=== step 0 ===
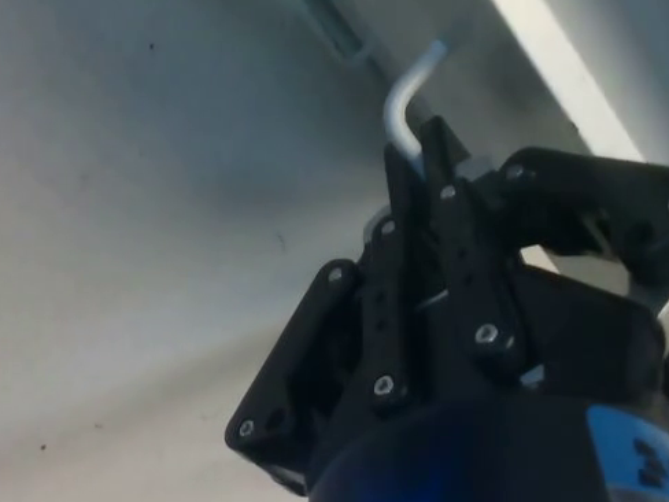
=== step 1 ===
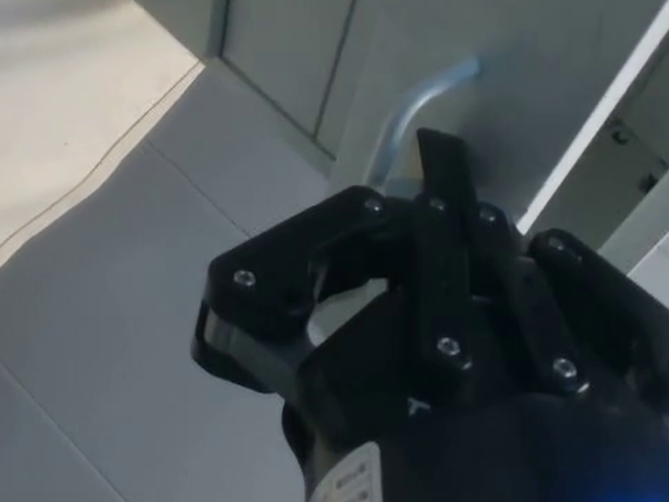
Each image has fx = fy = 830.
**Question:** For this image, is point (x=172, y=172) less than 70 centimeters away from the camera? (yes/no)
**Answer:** no

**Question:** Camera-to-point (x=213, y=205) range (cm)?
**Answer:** In this image, the depth of point (x=213, y=205) is roughly 126.4 centimeters.

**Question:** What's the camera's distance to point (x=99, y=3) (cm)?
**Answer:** The range from the camera to point (x=99, y=3) is 52.4 centimeters.

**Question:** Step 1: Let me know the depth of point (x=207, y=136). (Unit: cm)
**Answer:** Measured from the camera, point (x=207, y=136) is 129.3 centimeters away.

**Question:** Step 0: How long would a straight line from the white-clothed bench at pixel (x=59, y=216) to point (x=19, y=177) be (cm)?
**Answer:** Straight-line distance, the white-clothed bench at pixel (x=59, y=216) to point (x=19, y=177): 3.0 centimeters.

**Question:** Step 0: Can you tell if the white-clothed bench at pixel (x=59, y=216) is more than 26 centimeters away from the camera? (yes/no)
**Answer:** yes

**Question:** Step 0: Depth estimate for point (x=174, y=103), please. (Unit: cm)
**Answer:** The distance between the lens and point (x=174, y=103) is 49.9 centimeters.

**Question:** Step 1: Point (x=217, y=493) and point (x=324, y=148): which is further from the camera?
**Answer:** Of the two, point (x=217, y=493) and point (x=324, y=148), the farther is point (x=217, y=493).

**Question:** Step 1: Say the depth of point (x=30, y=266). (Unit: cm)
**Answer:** Point (x=30, y=266) has a depth from the camera of 126.5 centimeters.

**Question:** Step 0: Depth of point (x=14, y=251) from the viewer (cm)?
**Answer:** The image puts point (x=14, y=251) at a depth of 48.1 centimeters.

